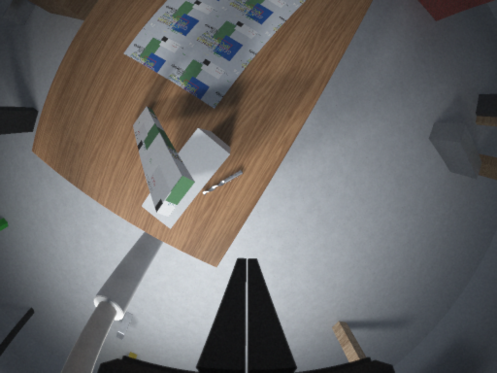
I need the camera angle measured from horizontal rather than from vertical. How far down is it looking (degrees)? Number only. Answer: 75
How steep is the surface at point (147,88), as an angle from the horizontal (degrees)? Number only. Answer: 0
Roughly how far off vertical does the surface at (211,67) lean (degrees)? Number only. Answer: 90
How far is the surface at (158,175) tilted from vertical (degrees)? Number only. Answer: 38
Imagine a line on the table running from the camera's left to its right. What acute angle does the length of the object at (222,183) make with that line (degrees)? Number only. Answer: 29
